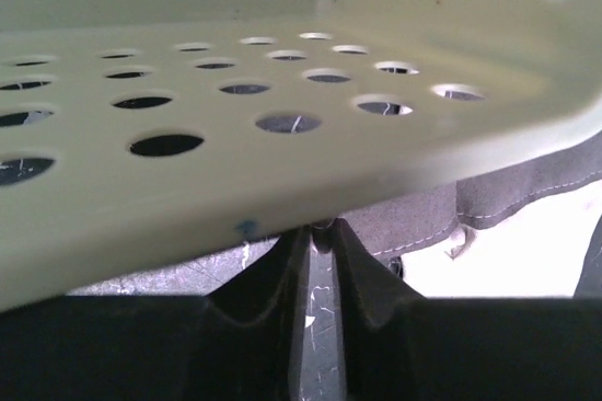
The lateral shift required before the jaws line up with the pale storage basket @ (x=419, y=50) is 20 millimeters to the right.
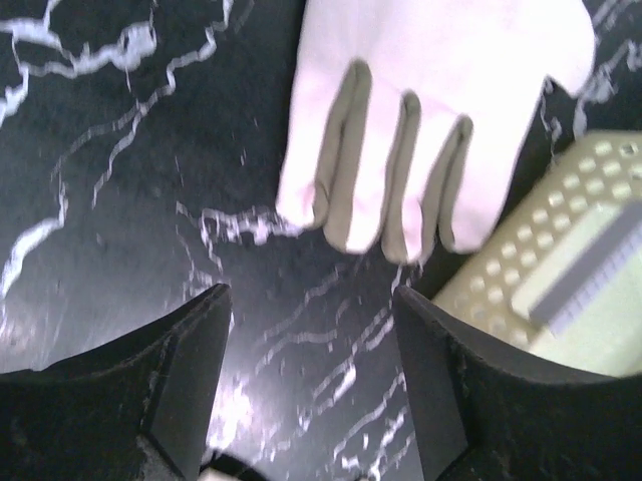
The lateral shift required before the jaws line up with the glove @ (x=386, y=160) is 39 millimeters to the right.
